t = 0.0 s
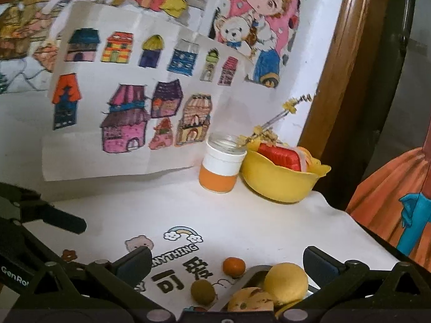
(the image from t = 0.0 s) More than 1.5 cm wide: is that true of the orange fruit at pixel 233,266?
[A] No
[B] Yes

[B]

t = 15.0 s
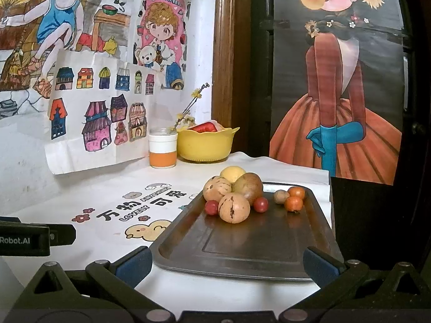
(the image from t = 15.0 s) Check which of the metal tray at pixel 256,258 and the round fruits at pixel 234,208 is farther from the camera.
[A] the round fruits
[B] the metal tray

[A]

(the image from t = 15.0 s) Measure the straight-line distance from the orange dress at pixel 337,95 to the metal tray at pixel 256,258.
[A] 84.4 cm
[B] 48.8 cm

[A]

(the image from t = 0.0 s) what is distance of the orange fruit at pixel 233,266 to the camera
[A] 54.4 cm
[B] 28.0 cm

[B]

